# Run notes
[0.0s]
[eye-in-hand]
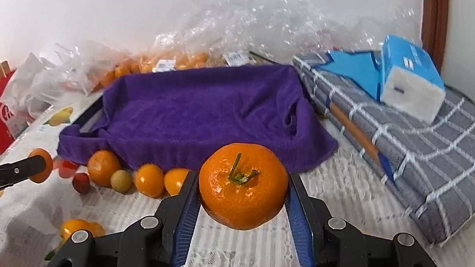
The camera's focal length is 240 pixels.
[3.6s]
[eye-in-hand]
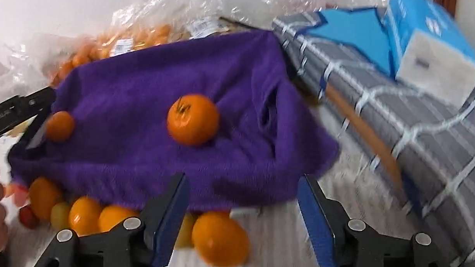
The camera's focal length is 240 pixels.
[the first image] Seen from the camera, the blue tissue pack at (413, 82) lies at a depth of 23.8cm.
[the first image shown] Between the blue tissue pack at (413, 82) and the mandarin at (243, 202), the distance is 26.7cm.
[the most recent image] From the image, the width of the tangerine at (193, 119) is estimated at 4.4cm.
